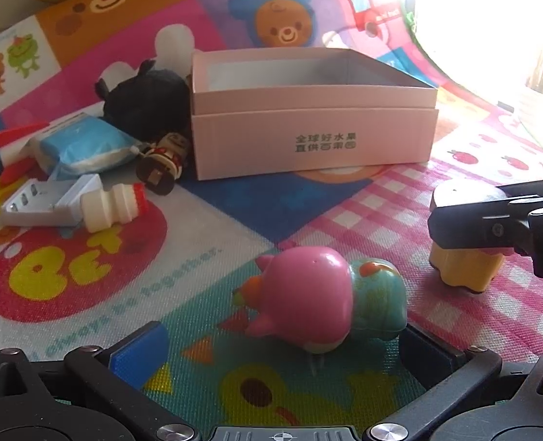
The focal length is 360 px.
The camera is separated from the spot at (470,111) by 0.476m.
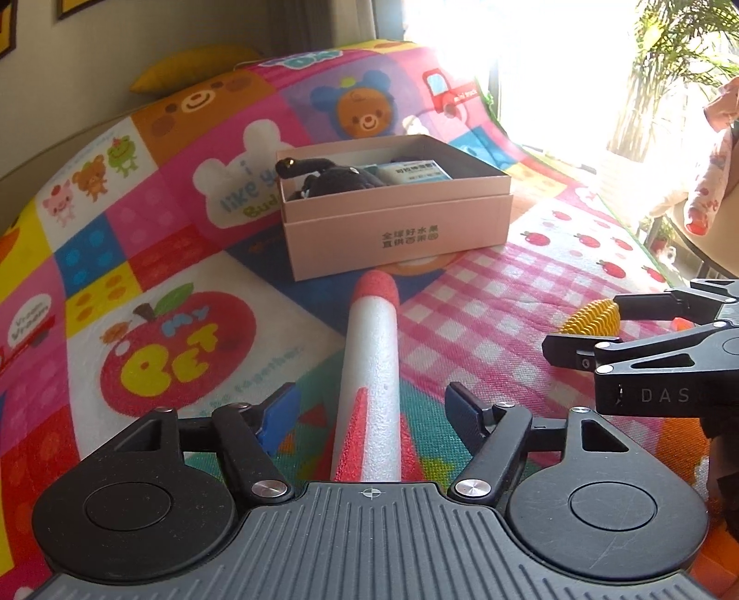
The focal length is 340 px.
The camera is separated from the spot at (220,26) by 0.819m.
